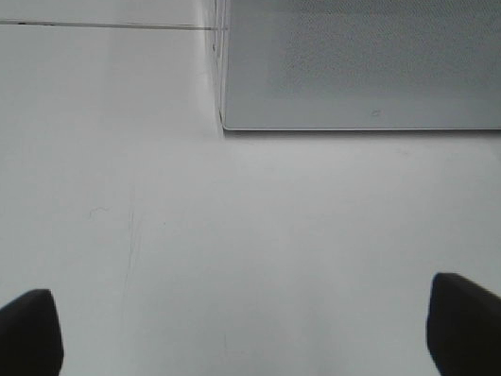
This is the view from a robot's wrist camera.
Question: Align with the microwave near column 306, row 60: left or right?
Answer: right

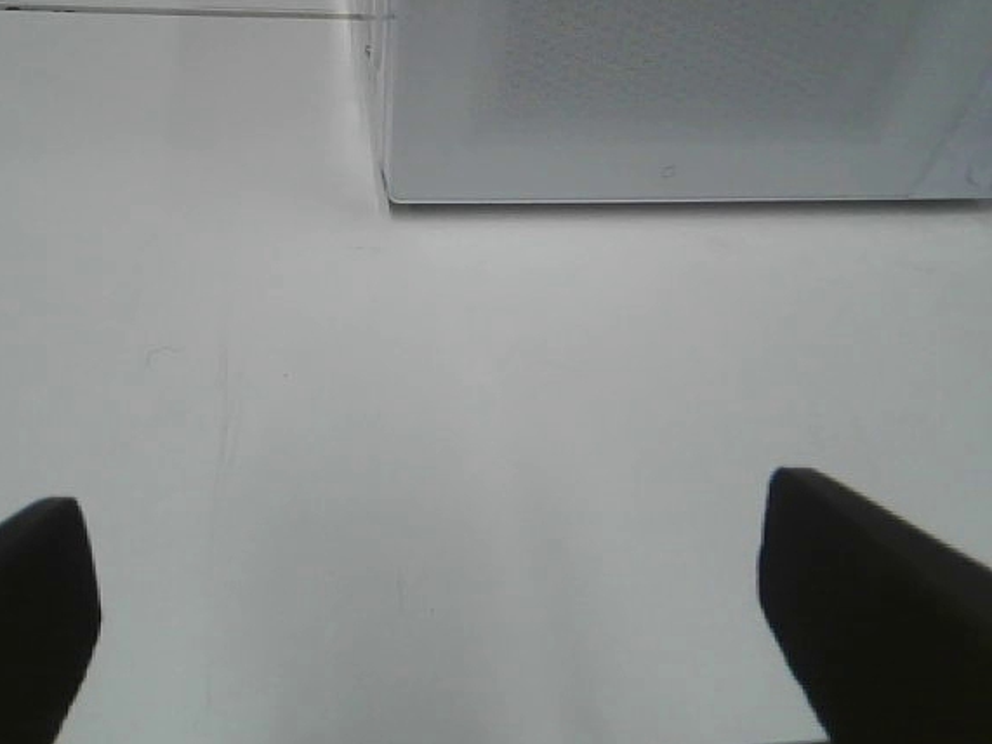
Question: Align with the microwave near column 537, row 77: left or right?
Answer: right

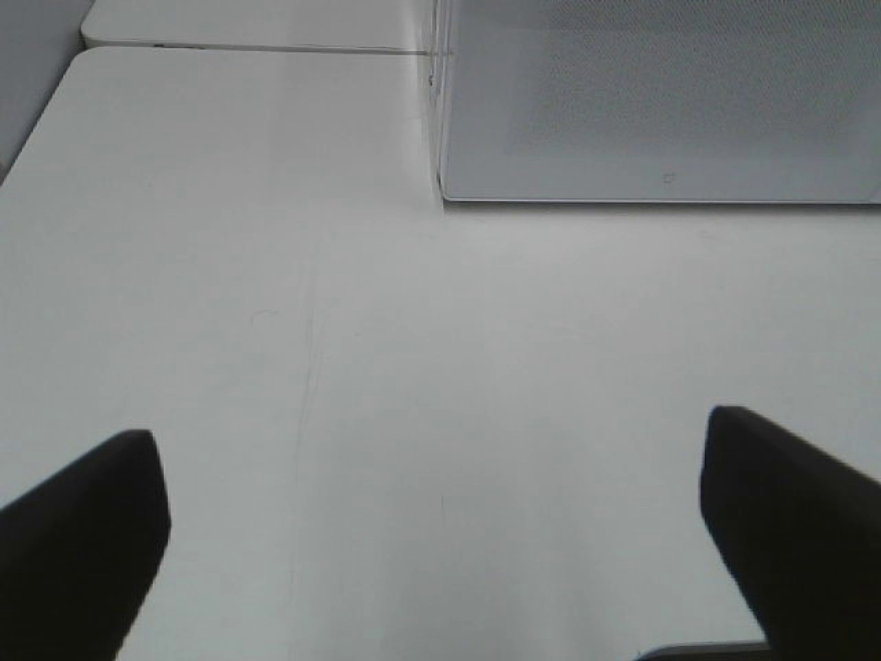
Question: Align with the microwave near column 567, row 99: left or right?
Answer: right

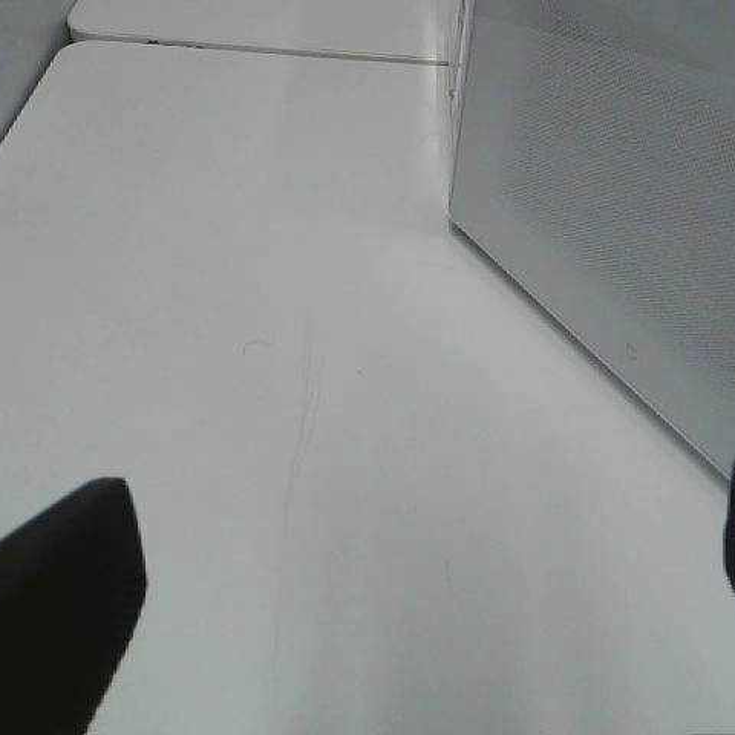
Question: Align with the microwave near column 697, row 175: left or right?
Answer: right

